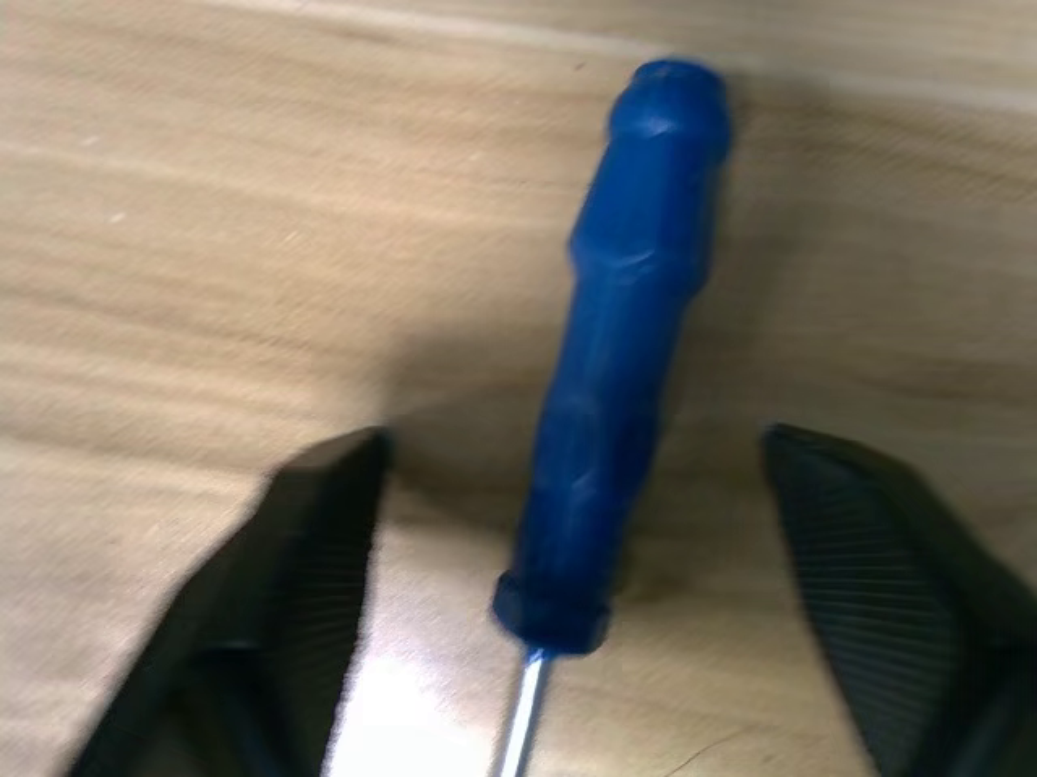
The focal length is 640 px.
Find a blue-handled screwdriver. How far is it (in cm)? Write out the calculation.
Position in the image: (642, 233)
Edge pixels: (543, 407), (656, 435)
Span in pixels = √((656 - 543)² + (435 - 407)²) = 116 px
Real span ≈ 1.7 cm
Distance = focal length × real span / span in pixels = 640 × 1.7 / 116 = 9.4 cm
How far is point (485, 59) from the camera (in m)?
0.104
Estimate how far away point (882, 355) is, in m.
0.105
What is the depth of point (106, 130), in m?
0.105
